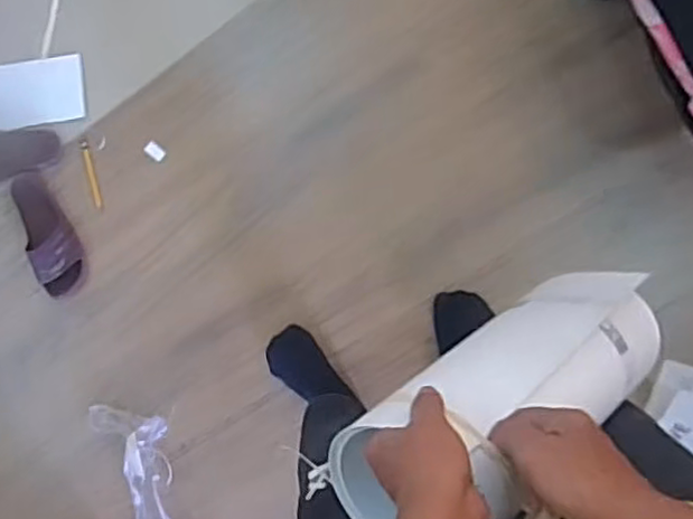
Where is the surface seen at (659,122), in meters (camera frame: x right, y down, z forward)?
(0.446, -0.203, 1.269)

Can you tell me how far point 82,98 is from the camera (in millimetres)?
1258

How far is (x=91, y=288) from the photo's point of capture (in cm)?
128.2

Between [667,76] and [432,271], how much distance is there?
1.376 ft

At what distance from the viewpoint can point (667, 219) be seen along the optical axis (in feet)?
4.19

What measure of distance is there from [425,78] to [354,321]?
41.4cm

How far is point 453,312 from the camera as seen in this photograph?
1.29 metres

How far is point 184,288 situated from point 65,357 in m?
0.27

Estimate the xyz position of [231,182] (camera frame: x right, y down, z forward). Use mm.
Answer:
(-211, -136, 1289)

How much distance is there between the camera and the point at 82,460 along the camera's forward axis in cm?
129.4

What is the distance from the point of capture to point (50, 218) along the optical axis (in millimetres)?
1253

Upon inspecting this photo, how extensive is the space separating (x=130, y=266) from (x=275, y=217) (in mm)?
281

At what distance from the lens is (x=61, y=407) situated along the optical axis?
1.29 metres

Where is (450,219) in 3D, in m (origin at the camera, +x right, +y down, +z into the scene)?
(0.154, -0.062, 1.281)

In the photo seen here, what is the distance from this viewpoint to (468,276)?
1290 mm

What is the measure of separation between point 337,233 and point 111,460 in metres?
0.59

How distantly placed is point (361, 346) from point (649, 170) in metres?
0.51

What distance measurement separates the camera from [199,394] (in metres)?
1.29
